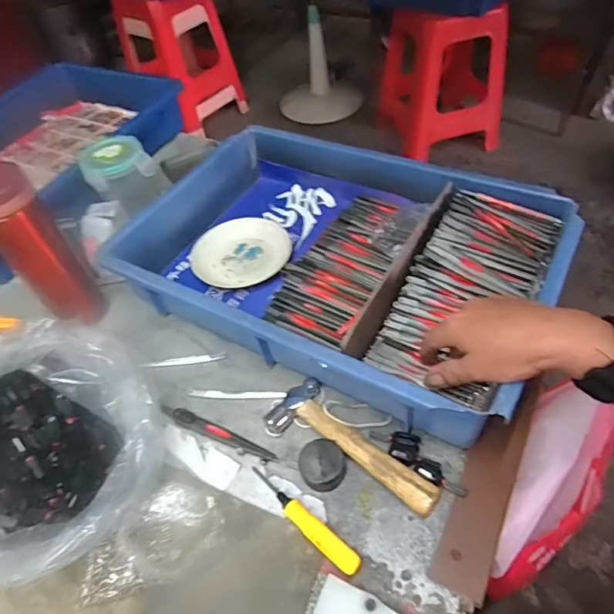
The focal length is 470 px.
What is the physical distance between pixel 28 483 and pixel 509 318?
39.8cm

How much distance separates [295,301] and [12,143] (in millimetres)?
651

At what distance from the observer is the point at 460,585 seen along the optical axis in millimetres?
338

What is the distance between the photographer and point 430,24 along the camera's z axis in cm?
154.6

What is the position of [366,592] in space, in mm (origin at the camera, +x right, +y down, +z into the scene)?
(42, 204, 339)

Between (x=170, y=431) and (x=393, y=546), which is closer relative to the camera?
(x=393, y=546)

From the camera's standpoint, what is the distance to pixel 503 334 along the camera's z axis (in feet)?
1.122

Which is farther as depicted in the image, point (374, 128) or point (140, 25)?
point (374, 128)

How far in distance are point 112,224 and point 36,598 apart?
0.375 meters

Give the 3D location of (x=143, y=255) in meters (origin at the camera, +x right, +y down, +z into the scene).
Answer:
(-0.189, -0.059, 0.546)

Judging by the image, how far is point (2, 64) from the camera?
2.200 meters

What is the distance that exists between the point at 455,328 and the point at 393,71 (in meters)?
1.731

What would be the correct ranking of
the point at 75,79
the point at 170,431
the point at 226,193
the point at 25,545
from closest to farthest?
1. the point at 25,545
2. the point at 170,431
3. the point at 226,193
4. the point at 75,79

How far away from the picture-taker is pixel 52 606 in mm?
360

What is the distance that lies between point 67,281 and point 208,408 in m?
0.204

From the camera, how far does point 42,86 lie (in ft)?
2.663

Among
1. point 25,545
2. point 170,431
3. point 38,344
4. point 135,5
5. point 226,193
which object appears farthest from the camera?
point 135,5

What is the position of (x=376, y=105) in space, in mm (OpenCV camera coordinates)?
(296, -865, 2031)

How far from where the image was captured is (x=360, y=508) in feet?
1.255

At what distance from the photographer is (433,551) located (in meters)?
0.354

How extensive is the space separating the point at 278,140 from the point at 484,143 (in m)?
1.515

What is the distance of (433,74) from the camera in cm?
159.0

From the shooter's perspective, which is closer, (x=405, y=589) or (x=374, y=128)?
(x=405, y=589)
